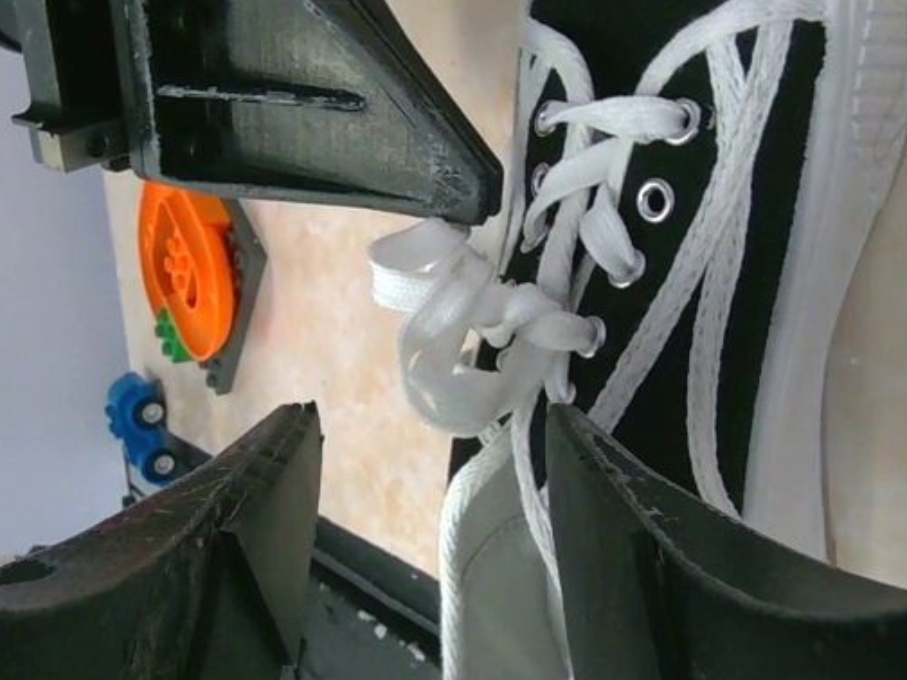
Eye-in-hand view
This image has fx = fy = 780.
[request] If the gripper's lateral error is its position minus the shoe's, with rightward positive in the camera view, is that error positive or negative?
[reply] negative
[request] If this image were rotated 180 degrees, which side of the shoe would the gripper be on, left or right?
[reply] right
